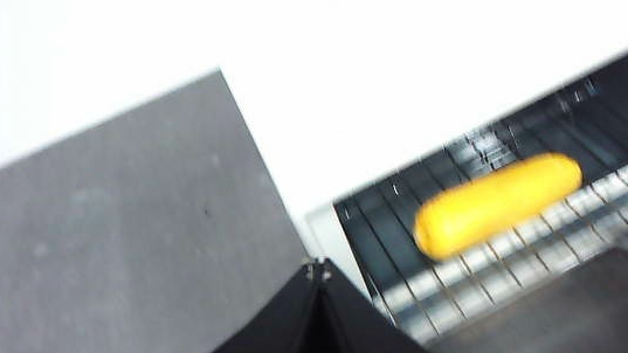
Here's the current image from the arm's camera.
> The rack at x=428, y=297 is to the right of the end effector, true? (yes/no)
Yes.
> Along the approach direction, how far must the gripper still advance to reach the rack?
0.267 meters forward.
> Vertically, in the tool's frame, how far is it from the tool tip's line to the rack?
0.181 meters down relative to the gripper axis.
